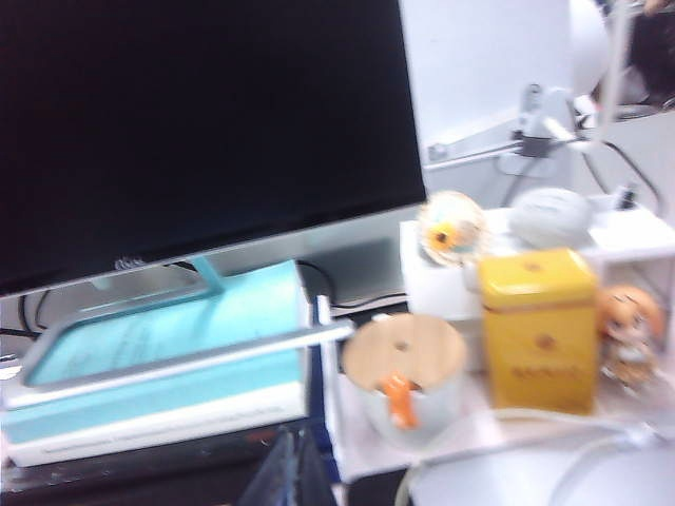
### Ignoring left-right and up-down, how far ahead of the fingers along the tool axis is the yellow tin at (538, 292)? Give it in cm. No need to be exact. Digits only.
24

### In the photo, does the yellow tin appear to the left of the hand?
no

